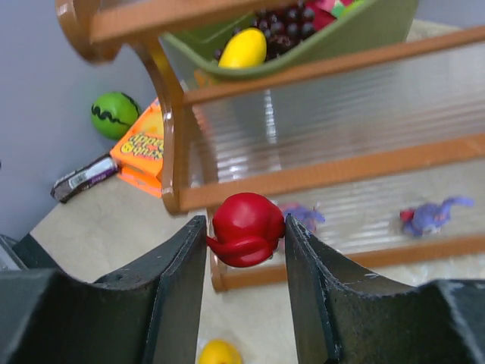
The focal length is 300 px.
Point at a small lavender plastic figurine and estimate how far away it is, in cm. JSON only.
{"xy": [423, 220], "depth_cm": 31.6}
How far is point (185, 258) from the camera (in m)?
0.093
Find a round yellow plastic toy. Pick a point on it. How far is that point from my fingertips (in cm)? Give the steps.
Where the fingertips would meet: pixel (245, 222), depth ≈ 14.9 cm
Round yellow plastic toy: pixel (217, 352), depth ≈ 29.1 cm
Ahead = object depth - fingertip depth = 29.1 - 14.9 = 14.2 cm
Right of the fingertips ≈ -2.9 cm
Down from the fingertips ≈ 14.5 cm
Distance = √(ahead² + right² + down²) = √(14.2² + (-2.9)² + 14.5²) = 20.5 cm
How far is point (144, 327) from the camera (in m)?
0.059
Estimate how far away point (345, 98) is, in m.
0.301
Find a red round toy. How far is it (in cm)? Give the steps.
Pixel: (248, 223)
Opposite edges: (226, 263), (265, 198)
Apparent size = √((265 - 226)² + (263 - 198)²) = 76 px
Real size ≈ 3.4 cm
Distance from the camera = focal length × real size / apparent size = 300 × 3.4 / 76 = 13.4 cm
